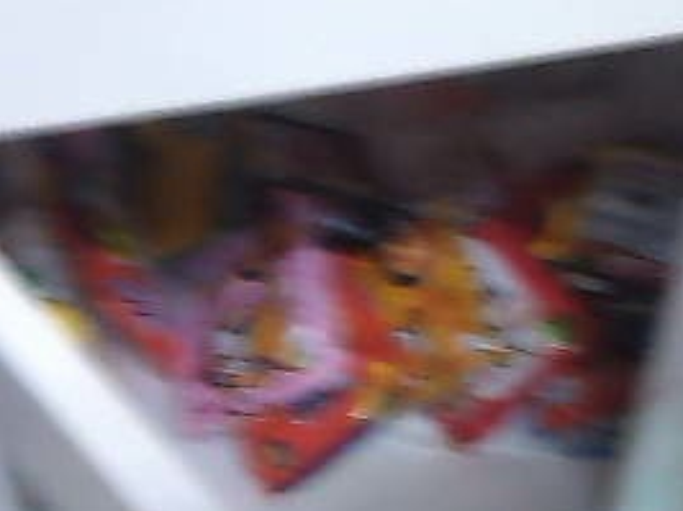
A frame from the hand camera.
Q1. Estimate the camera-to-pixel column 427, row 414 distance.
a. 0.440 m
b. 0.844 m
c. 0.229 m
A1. b.

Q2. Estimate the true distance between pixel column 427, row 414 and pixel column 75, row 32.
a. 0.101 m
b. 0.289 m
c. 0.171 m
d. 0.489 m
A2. d.

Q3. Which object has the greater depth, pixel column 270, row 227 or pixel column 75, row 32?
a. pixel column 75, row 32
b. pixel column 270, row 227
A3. b.

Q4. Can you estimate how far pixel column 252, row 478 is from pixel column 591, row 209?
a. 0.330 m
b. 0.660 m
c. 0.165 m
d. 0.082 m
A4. a.

